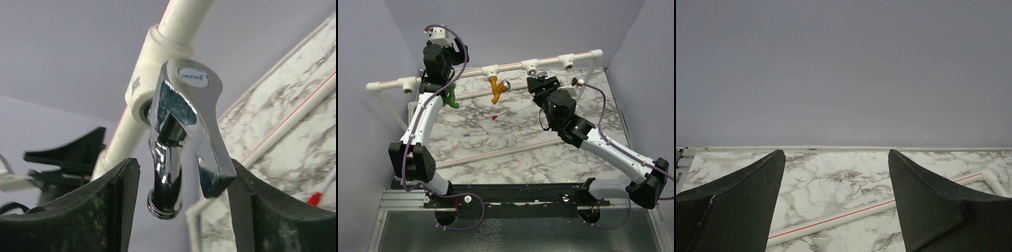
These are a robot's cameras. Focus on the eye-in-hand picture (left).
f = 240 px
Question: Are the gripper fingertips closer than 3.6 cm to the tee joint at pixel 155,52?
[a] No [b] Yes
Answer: a

